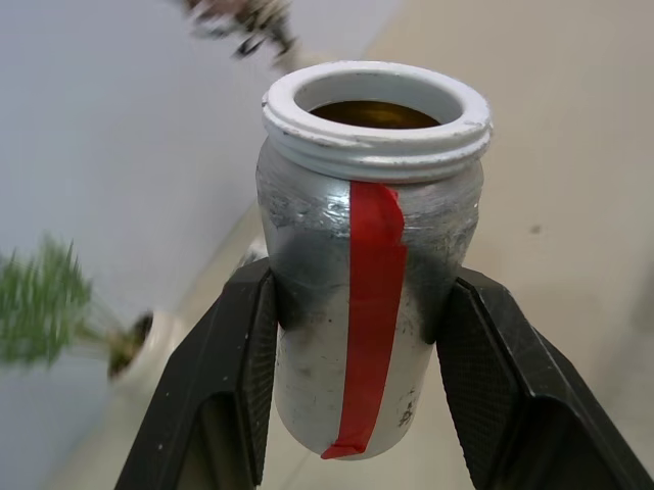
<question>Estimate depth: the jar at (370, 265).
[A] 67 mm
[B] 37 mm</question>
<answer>A</answer>
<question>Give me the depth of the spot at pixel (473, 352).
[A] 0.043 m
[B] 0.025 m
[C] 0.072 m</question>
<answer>C</answer>
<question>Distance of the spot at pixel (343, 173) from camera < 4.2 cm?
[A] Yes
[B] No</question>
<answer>B</answer>
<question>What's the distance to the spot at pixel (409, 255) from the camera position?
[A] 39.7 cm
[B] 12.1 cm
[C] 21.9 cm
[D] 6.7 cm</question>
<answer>D</answer>
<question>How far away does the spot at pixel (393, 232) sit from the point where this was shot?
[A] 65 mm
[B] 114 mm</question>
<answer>A</answer>
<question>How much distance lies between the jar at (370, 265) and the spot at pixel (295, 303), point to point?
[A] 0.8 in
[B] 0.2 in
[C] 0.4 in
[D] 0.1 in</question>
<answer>A</answer>
